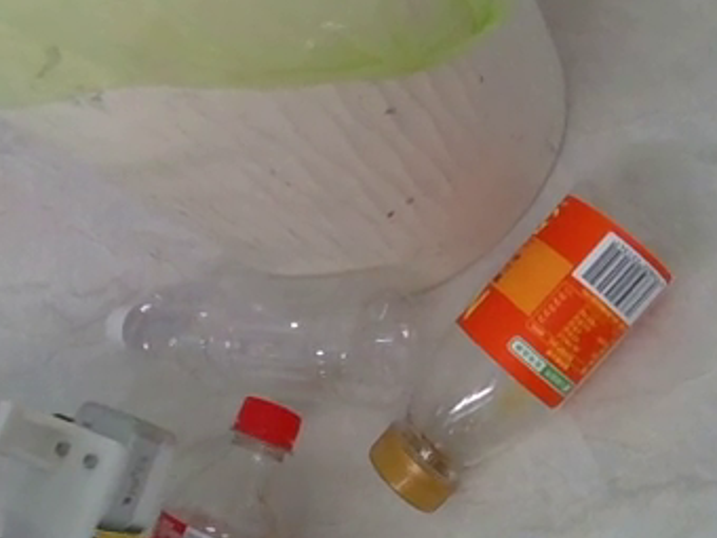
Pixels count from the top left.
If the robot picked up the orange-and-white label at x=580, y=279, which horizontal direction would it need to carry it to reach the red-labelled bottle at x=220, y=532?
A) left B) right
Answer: A
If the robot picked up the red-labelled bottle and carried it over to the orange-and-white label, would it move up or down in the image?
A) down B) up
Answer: B
